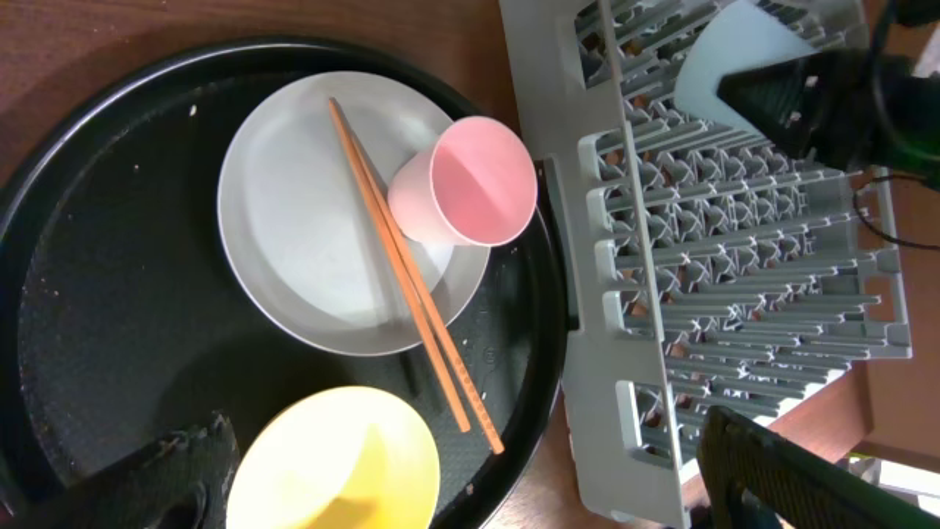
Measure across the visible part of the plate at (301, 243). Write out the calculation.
Physical size ≈ 17.7 cm
Edge pixels: (307, 343), (347, 73)
Size in the image = √((347 − 307)² + (343 − 73)²) = 273 px
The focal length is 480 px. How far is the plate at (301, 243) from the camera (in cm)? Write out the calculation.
Depth = focal length × physical size ÷ size in the image = 480 × 17.7 ÷ 273 = 31.1 cm
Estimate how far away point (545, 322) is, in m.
0.400
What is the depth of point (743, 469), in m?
0.081
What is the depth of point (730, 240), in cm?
52.1
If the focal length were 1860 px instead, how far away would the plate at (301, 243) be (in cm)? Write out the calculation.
Depth = focal length × physical size ÷ size in the image = 1860 × 17.7 ÷ 273 = 120.6 cm
